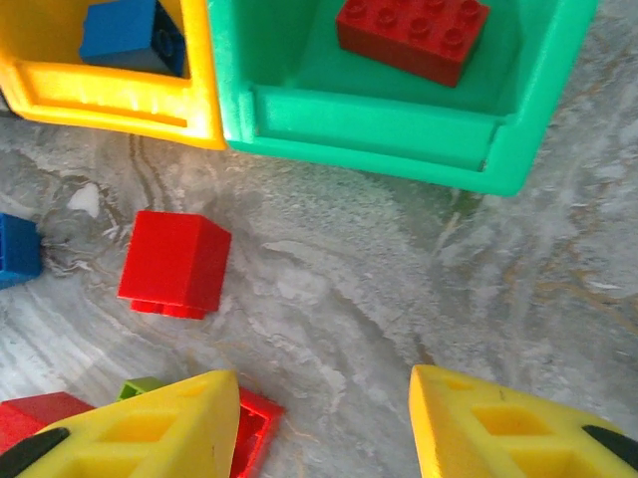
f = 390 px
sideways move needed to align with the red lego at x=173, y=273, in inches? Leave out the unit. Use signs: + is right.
-2.4
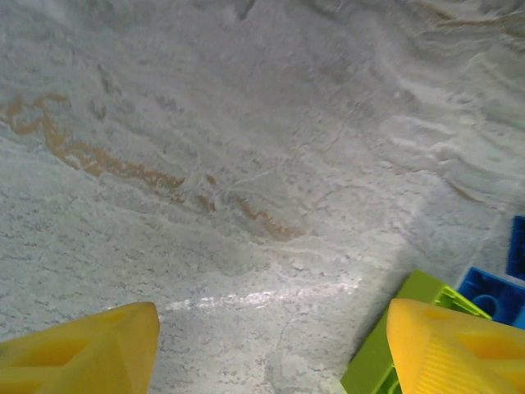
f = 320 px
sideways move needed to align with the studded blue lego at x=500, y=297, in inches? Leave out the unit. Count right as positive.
4.1
